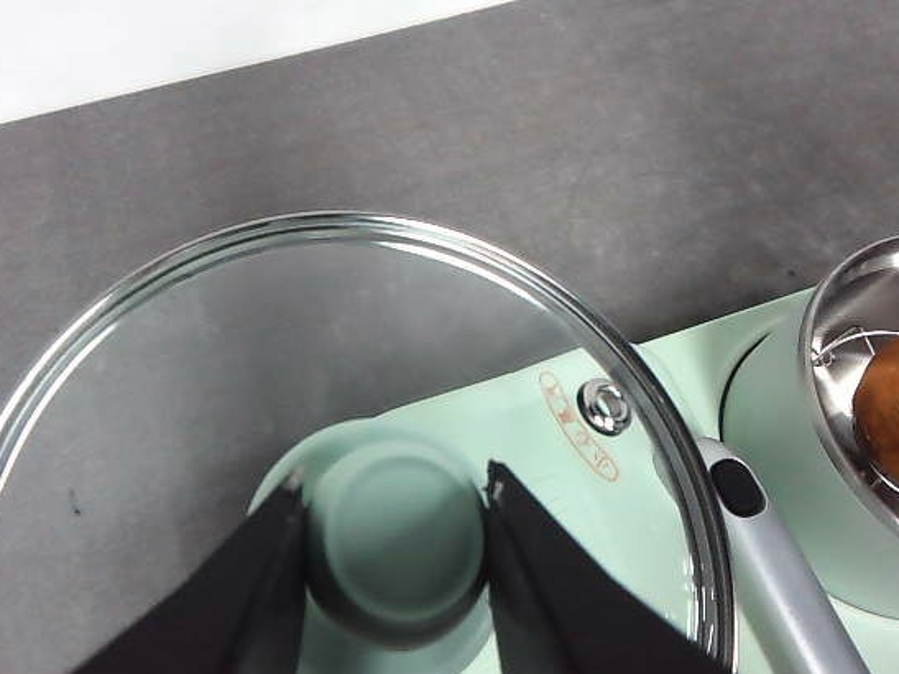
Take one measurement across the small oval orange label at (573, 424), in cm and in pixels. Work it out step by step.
True span ≈ 3.0 cm
Edge pixels: (539, 375), (612, 480)
Span in pixels = sqrt((612 - 539)^2 + (480 - 375)^2) = 128 px
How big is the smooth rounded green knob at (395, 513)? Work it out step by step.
True span ≈ 2.9 cm
Edge pixels: (395, 439), (395, 648)
Span in pixels = 648 - 439 = 209 px
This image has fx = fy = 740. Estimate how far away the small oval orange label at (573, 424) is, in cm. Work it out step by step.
Depth = focal length * true span / span in pixels = 740 * 3.0 / 128 = 17.3 cm
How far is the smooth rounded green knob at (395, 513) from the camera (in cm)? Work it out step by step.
Depth = focal length * true span / span in pixels = 740 * 2.9 / 209 = 10.3 cm
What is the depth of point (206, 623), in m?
0.079
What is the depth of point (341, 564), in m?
0.103
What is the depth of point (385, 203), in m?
0.505
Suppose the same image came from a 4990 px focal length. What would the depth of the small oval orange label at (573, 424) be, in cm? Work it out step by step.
Depth = focal length * true span / span in pixels = 4990 * 3.0 / 128 = 117.0 cm
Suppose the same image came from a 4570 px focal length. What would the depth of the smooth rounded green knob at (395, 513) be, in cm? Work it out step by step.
Depth = focal length * true span / span in pixels = 4570 * 2.9 / 209 = 63.4 cm
